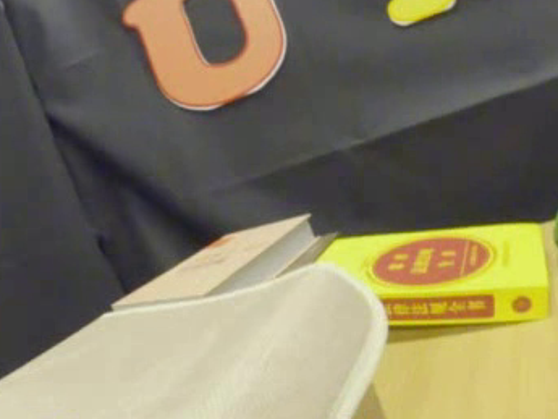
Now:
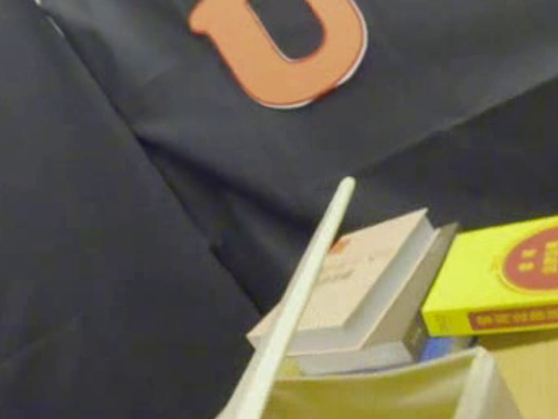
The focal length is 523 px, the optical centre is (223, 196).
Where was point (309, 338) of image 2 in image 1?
[167, 303]
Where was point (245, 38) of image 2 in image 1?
[171, 37]
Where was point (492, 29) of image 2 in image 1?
[404, 60]
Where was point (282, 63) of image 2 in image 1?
[200, 66]
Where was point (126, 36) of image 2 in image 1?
[62, 19]
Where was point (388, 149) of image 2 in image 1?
[284, 161]
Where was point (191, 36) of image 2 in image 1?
[122, 28]
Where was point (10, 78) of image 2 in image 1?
out of view
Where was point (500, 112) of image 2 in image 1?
[397, 136]
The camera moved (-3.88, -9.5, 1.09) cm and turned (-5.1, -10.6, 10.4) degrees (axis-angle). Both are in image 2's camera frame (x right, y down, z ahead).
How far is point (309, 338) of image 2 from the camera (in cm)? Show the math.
Same point in image 1: (167, 303)
Lens distortion: too large to triangulate
Estimated depth: about 57.8 cm
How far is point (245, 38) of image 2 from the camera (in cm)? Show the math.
Same point in image 1: (171, 37)
Lens distortion: too large to triangulate
Estimated depth: about 95.2 cm
